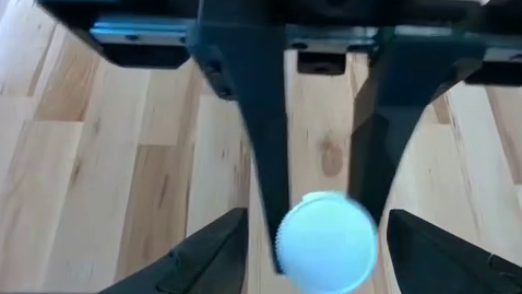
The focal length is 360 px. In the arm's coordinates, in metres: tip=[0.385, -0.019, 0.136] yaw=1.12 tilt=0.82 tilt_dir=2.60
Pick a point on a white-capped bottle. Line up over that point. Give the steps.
White-capped bottle: pixel (325, 243)
Spot straight below the gripper: (325, 226)
Error right in the image: about 0.000 m
Error up in the image: about -0.007 m
Image right, in the arm's axes = (cos(yaw), sin(yaw)) = (cos(1.12), sin(1.12)) = (0.436, 0.900)
Image up, in the arm's axes = (-sin(yaw), cos(yaw)) = (-0.900, 0.436)
Move = error right * image right + error up * image up = 0.000 * (0.436, 0.900) + (-0.007) * (-0.900, 0.436) = (0.006, -0.003) m
Goal = tip + move = (0.385, -0.019) + (0.006, -0.003) = (0.391, -0.022) m
Distance to move = sqrt(0.006^2 + (-0.003)^2) = 0.007 m
Lined up already (within 0.02 m)? 0.007 < 0.02, so yes
